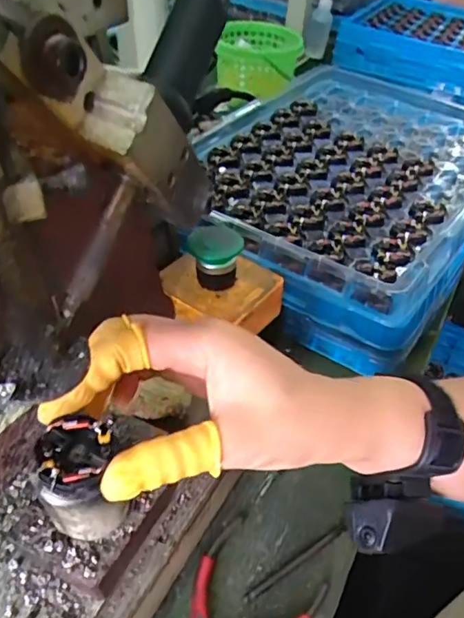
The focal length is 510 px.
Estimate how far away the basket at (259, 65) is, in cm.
72.8
